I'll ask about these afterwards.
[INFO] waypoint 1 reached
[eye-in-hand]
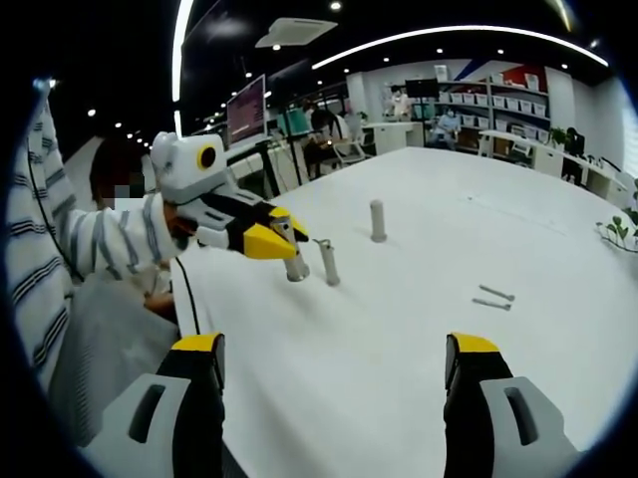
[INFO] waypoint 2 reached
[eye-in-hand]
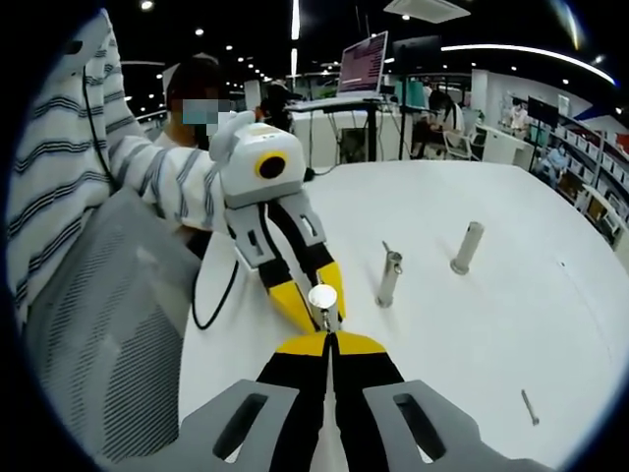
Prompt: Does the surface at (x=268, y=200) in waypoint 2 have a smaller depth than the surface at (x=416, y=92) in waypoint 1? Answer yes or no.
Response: yes

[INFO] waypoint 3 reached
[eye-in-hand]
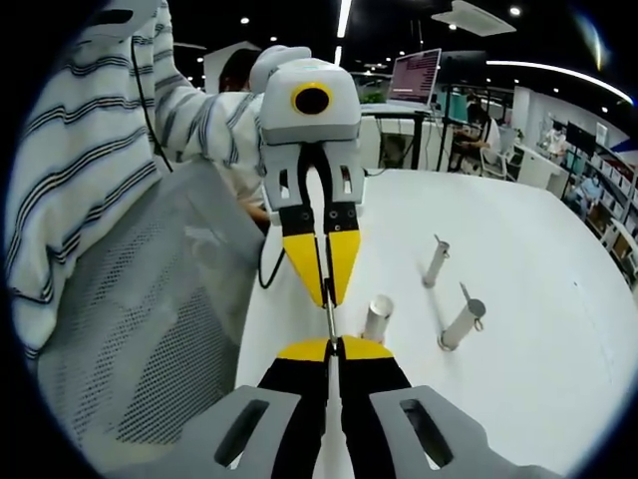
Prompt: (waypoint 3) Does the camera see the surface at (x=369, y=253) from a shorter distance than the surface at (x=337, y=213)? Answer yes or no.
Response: no

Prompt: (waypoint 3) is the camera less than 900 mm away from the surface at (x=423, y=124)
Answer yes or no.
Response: no

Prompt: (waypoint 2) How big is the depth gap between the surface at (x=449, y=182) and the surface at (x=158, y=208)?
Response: approximately 201 mm

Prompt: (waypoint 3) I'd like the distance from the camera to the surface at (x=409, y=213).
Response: approximately 372 mm

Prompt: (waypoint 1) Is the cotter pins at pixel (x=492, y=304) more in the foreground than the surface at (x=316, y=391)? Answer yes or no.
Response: no

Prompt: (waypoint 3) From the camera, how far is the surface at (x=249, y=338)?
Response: approximately 194 mm

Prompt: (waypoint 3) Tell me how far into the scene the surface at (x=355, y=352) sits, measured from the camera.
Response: approximately 92 mm

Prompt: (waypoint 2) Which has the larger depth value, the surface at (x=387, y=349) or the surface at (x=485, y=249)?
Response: the surface at (x=485, y=249)

